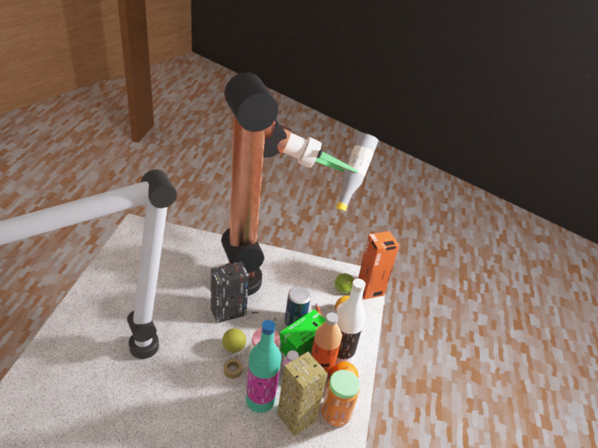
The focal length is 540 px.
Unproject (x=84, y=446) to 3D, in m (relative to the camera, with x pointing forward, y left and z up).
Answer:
(1.268, 0.501, -0.520)

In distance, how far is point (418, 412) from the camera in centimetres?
244.6

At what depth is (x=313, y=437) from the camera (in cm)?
134.6

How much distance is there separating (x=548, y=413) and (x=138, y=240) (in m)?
2.004

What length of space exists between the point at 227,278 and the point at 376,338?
47.8cm

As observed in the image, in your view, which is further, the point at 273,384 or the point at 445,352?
the point at 445,352

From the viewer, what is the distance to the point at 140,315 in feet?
4.530

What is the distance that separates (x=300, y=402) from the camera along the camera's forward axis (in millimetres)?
1245

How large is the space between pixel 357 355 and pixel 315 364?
32.1cm

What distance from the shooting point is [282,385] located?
129.5 cm

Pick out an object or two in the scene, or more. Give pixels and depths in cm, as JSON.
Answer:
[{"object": "bottle", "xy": [359, 165], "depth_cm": 157.8}, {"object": "box", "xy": [229, 291], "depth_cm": 151.8}, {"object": "can", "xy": [297, 305], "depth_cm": 152.6}]

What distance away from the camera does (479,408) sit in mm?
2497

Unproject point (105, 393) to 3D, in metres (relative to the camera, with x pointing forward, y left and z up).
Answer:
(1.379, 0.492, -0.429)

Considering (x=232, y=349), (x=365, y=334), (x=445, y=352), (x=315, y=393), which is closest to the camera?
(x=315, y=393)

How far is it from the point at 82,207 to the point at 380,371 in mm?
1847

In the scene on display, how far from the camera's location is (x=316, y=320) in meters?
1.538

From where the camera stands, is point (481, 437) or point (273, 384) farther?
point (481, 437)

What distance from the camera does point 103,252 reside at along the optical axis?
175.7cm
